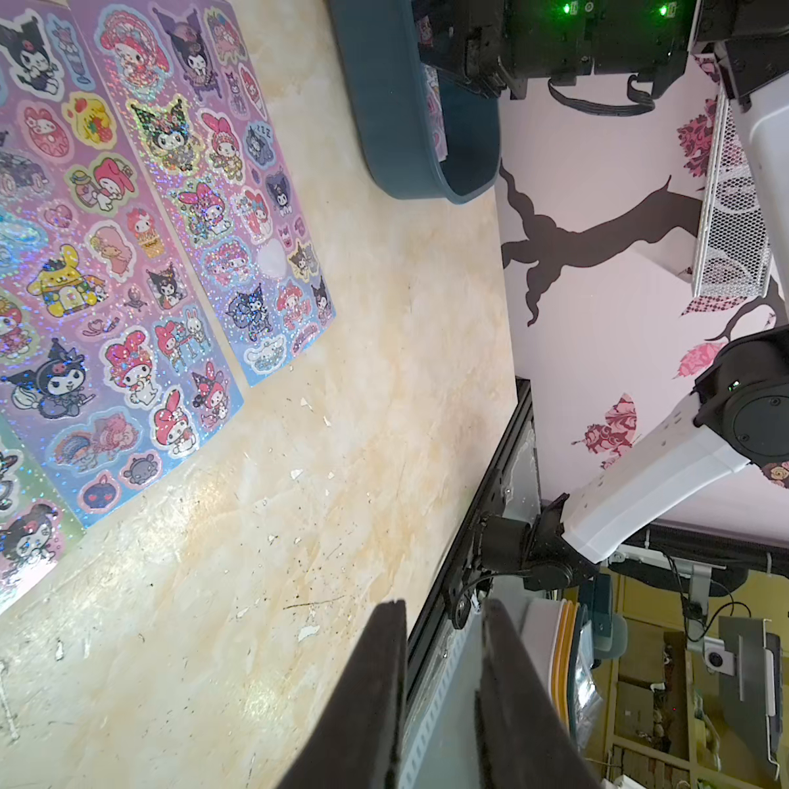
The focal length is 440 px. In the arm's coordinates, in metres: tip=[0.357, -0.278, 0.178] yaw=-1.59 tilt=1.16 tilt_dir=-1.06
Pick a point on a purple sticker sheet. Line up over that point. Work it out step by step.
Purple sticker sheet: at (173, 67)
Where the gripper would land: (56, 523)
Gap right in the image: about 0.037 m
Gap up in the image: about 0.184 m
Image right, in the arm's axes = (cos(yaw), sin(yaw)) = (cos(-1.59), sin(-1.59)) = (-0.019, -1.000)
Image up, in the arm's axes = (-sin(yaw), cos(yaw)) = (1.000, -0.019)
Move = gap right * image right + gap up * image up = 0.037 * (-0.019, -1.000) + 0.184 * (1.000, -0.019) = (0.183, -0.040) m
New position = tip + move = (0.357, -0.278) + (0.183, -0.040) = (0.540, -0.318) m
Distance to move = sqrt(0.183^2 + (-0.040)^2) = 0.187 m
Lined up already (within 0.02 m)? 0.187 >= 0.02, so no
